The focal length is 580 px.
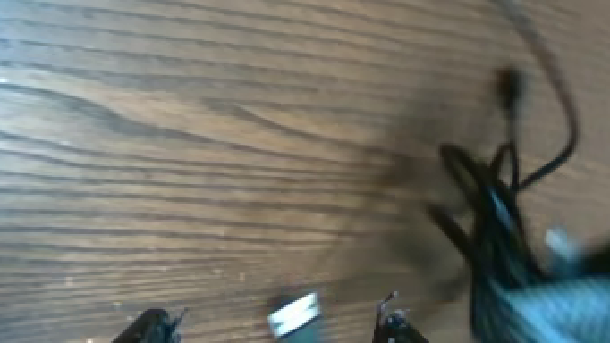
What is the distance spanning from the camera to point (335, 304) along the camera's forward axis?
0.902 feet

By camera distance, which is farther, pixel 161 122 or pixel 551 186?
pixel 551 186

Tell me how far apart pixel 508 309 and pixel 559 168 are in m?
0.256

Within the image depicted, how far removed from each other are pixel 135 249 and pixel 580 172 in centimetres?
40.7

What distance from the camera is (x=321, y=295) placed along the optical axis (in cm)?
26.7

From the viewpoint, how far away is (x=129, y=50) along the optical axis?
190mm

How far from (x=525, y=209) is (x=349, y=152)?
19.7cm

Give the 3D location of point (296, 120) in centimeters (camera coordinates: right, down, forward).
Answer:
(-0.4, -2.2, 24.8)

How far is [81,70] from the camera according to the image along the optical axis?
17.9cm

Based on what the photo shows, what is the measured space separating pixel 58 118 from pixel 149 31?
4.4cm

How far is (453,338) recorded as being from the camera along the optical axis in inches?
13.95

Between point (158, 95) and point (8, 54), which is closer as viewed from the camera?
point (8, 54)

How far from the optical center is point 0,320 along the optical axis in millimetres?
168

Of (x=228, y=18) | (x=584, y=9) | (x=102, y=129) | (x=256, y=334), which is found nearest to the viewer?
(x=102, y=129)

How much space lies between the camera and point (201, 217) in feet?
0.709

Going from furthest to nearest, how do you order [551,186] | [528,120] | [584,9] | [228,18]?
[584,9] > [551,186] > [528,120] > [228,18]

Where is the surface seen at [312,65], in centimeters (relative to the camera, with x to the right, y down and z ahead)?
(0.3, -4.7, 25.3)

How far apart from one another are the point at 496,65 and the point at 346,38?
148 mm

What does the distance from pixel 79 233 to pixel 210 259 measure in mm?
54

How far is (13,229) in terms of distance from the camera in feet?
0.551

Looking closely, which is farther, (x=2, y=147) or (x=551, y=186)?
(x=551, y=186)

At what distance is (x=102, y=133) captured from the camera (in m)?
0.186

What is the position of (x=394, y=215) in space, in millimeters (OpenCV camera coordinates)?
(46, 22, 303)
